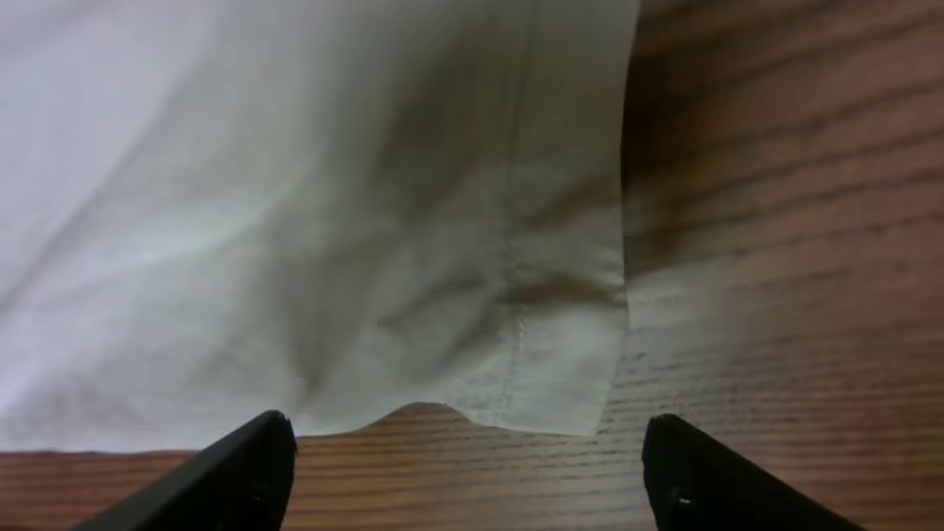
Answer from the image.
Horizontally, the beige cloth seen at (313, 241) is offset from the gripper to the left.
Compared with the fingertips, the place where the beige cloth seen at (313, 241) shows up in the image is higher.
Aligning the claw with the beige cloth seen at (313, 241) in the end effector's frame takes 1.5 in to the left and 1.0 in up.
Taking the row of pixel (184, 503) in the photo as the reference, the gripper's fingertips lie above it.
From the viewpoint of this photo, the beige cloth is 4.7 in away.
